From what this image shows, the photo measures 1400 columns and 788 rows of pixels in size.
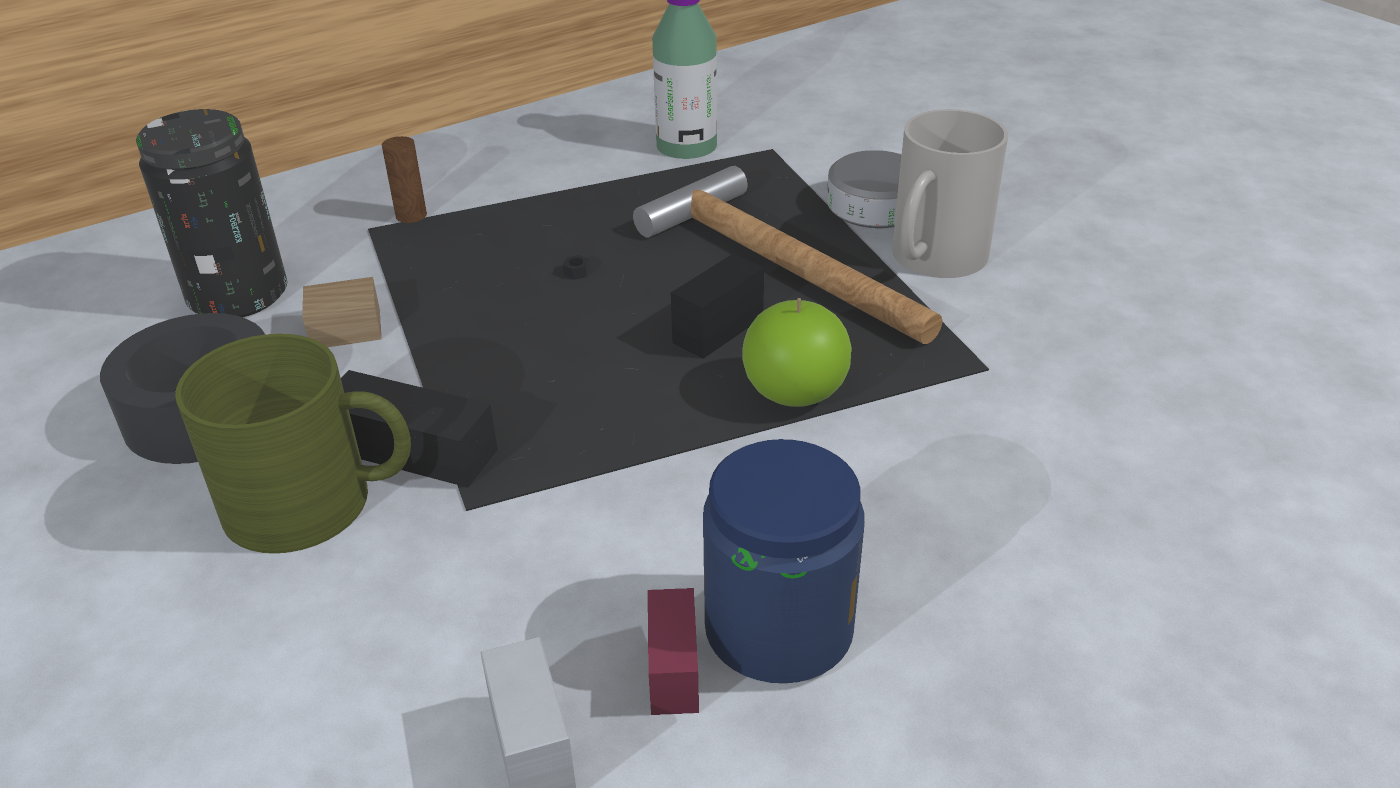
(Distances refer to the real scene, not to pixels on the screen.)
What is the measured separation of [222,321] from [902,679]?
53.1 cm

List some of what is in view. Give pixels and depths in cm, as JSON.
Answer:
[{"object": "block", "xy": [342, 312], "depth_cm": 88.5}]

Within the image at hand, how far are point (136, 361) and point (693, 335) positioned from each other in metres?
0.39

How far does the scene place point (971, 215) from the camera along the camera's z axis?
93.0 centimetres

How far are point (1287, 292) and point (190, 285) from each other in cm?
85.3

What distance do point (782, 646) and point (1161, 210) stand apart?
62.9 centimetres

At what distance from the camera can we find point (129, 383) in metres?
0.79

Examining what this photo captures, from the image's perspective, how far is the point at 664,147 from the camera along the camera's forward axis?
1137 mm

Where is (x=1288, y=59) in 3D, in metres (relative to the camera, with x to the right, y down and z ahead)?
(0.641, -0.364, 1.299)

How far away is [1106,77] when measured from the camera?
49.93 inches

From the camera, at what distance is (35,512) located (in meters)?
0.76

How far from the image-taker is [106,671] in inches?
26.02

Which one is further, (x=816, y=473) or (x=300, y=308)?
(x=300, y=308)

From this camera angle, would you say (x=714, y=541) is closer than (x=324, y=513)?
Yes

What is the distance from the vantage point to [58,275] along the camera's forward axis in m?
0.99

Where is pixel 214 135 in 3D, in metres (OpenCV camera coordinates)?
(-0.350, -0.186, 0.860)

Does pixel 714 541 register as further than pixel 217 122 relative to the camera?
No

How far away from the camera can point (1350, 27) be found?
136.8 centimetres
